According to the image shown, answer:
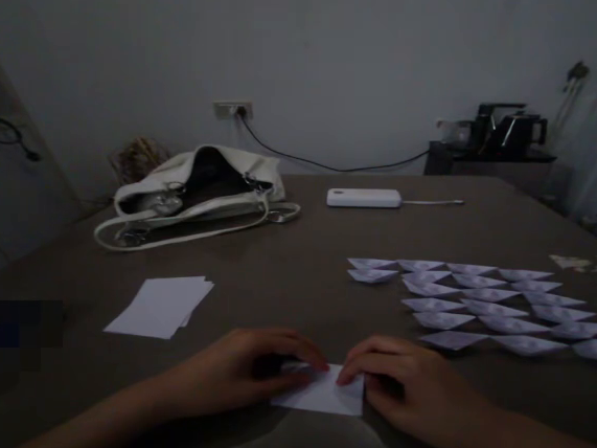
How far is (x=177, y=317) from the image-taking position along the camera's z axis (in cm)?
36.8

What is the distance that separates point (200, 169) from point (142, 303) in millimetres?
393

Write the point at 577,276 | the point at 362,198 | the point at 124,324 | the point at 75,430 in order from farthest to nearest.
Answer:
the point at 362,198 → the point at 577,276 → the point at 124,324 → the point at 75,430

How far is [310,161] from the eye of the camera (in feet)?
4.91

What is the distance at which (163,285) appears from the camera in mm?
424

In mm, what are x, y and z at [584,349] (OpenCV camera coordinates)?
(264, 154, 276)

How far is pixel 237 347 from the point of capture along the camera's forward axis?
9.99 inches

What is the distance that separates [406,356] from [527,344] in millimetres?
152

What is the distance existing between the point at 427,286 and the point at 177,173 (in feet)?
1.55

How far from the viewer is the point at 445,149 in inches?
48.73

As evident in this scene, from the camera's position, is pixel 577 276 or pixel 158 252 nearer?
pixel 577 276

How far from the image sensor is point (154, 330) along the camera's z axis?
1.150 ft

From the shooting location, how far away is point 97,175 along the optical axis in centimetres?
130.2

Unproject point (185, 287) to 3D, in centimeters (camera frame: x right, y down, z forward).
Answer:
(-13.8, 10.5, 41.8)

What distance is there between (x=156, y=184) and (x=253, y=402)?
0.47 m

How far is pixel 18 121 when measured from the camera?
1153 mm

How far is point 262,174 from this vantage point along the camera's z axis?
0.63 m

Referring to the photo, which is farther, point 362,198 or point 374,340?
point 362,198

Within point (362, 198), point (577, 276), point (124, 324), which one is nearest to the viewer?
point (124, 324)

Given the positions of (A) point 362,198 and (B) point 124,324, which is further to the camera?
(A) point 362,198

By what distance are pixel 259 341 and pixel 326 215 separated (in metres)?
0.44

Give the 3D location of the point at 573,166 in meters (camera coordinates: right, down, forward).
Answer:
(1.123, -0.317, 1.295)

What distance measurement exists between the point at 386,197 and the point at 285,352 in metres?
0.48
